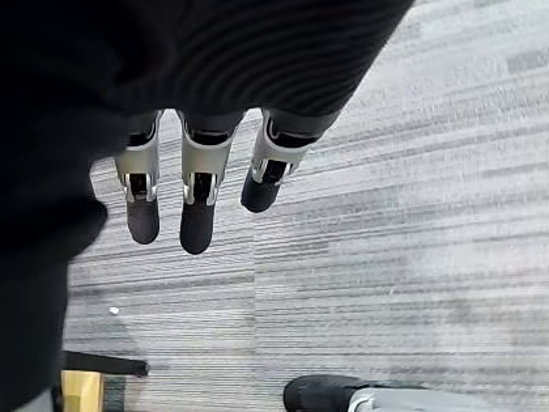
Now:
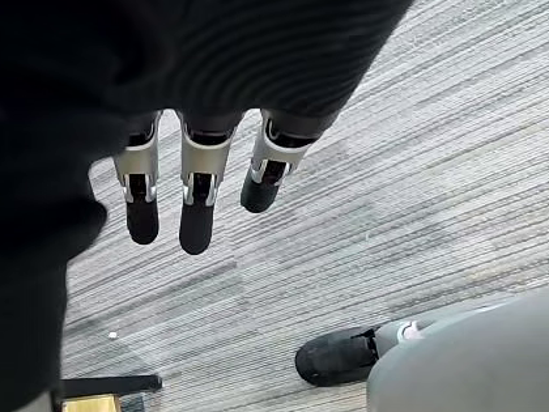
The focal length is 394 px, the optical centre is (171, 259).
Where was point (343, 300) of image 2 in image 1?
[348, 346]
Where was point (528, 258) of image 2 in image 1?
[542, 363]
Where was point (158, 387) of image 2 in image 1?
[144, 374]
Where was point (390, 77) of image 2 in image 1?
[465, 138]
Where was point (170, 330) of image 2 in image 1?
[171, 323]
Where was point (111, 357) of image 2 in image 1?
[107, 331]
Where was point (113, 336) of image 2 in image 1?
[114, 312]
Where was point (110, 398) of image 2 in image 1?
[96, 375]
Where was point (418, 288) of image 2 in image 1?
[426, 358]
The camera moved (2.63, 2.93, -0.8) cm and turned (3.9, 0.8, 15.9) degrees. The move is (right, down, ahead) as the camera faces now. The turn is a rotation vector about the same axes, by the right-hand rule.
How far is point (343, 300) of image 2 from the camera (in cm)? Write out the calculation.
Match in image 1: (348, 346)
Lens distortion: small
Without the rotation = (348, 346) rotated by (-3.9, -0.8, -15.9) degrees = (365, 322)
Shift in x = 365 - 343 = 22 px
Pixels from centre = 365 - 171 = 194 px
Depth = (focal length * move right - pixels from centre * move ahead) / shift = (394 * 2.63 - 194 * (-0.8)) / 22 = (1036.22 - (-155.2)) / 22 = 1191.42 / 22 = 54.2 cm
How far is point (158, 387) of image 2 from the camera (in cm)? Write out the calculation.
Match in image 1: (144, 374)
Lens distortion: small
Without the rotation = (144, 374) rotated by (-3.9, -0.8, -15.9) degrees = (175, 407)
Shift in y = 407 - 387 = 20 px
Pixels from centre = 407 - 259 = 148 px
Depth = (focal length * move down - pixels from centre * move ahead) / shift = (394 * 2.93 - 148 * (-0.8)) / 20 = (1154.42 - (-118.4)) / 20 = 1272.82 / 20 = 63.6 cm
